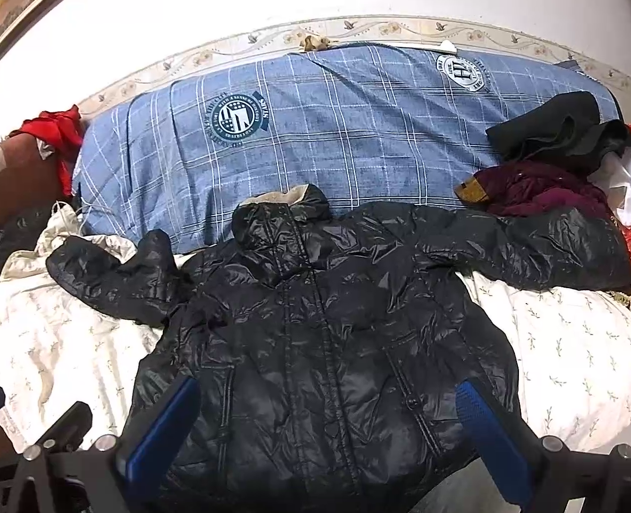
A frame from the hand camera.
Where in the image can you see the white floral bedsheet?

[584, 355]

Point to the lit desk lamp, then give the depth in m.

I don't see the lit desk lamp anywhere in the frame.

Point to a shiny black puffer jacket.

[320, 335]

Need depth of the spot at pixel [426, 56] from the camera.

0.610 m.

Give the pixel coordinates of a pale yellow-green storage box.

I can't find the pale yellow-green storage box in this picture.

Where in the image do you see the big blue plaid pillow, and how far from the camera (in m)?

[345, 135], 0.647 m

